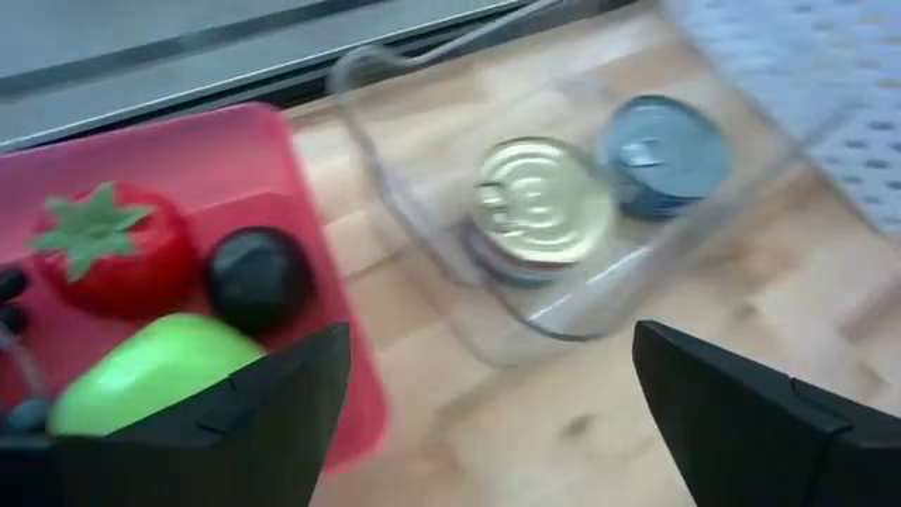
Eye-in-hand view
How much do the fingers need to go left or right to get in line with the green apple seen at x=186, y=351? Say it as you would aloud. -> Left eleven centimetres
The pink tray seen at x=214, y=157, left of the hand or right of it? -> Left
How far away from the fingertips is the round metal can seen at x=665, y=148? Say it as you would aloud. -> Twenty-six centimetres
